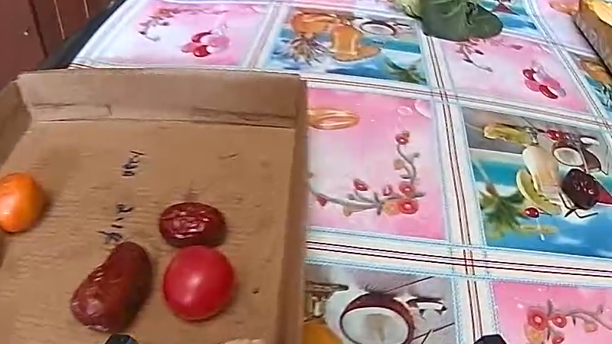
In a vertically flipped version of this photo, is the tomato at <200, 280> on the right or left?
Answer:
left
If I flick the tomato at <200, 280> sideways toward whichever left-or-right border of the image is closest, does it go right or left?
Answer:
left
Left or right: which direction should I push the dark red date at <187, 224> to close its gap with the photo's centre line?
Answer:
right
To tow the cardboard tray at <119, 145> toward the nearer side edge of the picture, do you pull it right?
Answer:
no
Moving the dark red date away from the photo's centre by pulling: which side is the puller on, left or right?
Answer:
left
